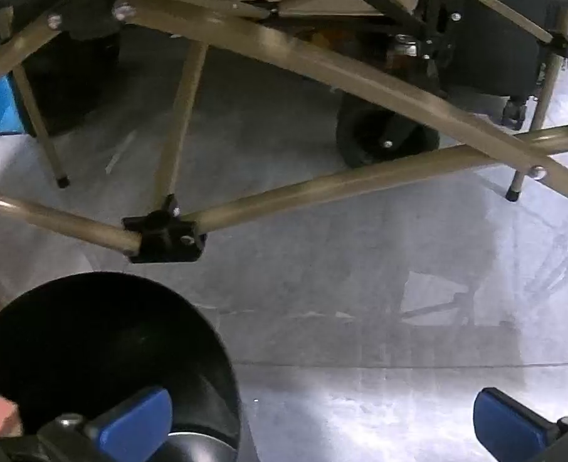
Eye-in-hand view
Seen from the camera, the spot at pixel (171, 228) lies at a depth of 26.9 cm.
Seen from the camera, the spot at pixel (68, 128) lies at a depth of 97.2 cm.
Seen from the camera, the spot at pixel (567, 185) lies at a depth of 20.0 cm.
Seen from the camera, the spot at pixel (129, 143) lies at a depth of 90.1 cm.
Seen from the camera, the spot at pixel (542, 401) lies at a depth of 48.4 cm.
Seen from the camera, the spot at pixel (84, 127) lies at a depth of 96.5 cm.
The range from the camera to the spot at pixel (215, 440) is 47.4 cm.
